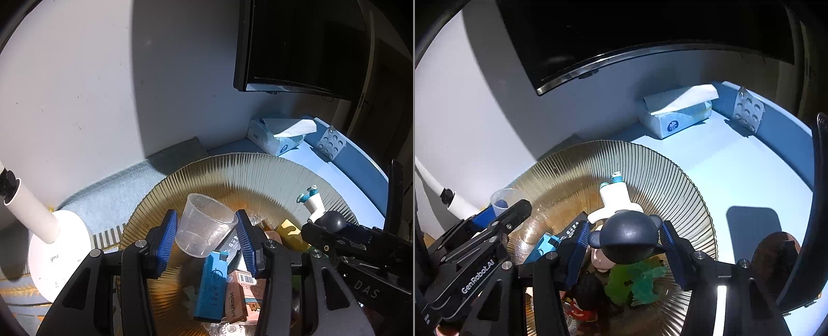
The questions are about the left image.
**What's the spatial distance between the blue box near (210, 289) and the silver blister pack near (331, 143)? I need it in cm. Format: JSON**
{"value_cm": 42.5}

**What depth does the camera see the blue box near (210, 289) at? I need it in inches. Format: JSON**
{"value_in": 4.3}

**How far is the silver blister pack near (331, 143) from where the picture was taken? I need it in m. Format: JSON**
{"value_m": 0.313}

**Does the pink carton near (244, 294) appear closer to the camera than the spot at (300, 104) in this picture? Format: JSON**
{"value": true}

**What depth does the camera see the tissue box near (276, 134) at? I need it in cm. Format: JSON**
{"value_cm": 28.7}

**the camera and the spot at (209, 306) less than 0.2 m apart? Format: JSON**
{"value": true}

